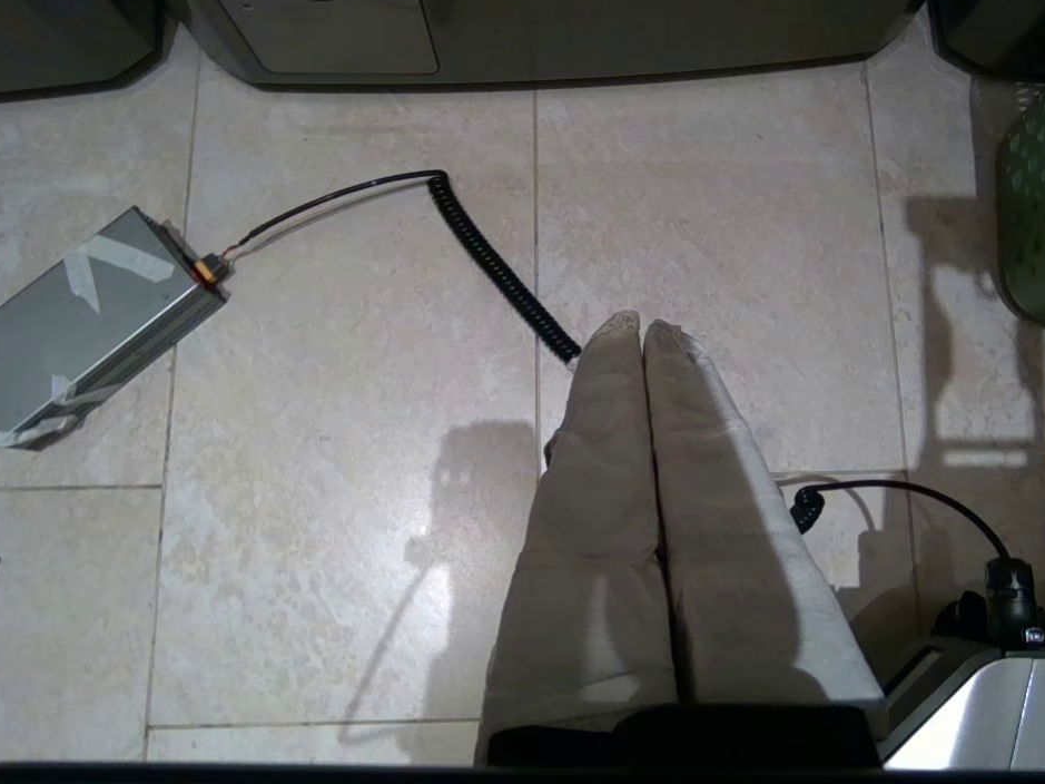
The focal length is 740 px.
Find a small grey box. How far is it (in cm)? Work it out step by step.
Pixel: (47, 356)
Edge pixels: (39, 277), (121, 385)
Size in the image = sqrt((121 - 39)^2 + (385 - 277)^2) = 136 px
Actual size ≈ 11.1 cm
Distance from the camera = focal length * actual size / size in the image = 740 * 11.1 / 136 = 60.4 cm
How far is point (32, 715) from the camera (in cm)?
61.9
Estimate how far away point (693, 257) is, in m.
0.688
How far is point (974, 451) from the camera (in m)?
0.658
